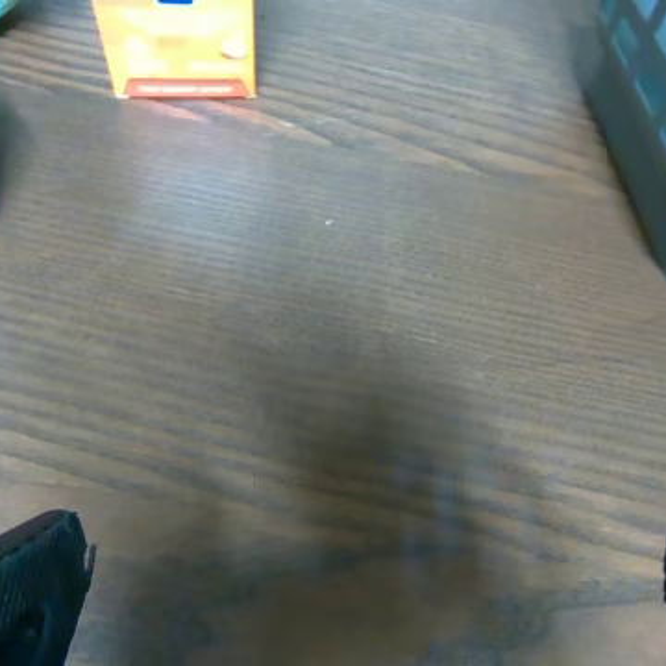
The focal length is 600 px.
> Which side of the orange Redoxon box at (178, 43) do I nudge, left or right, so it ends up closer to the middle of the image?
Left.
> Swinging the camera right or left: which one points it more away from the orange Redoxon box at (178, 43)?
Right.
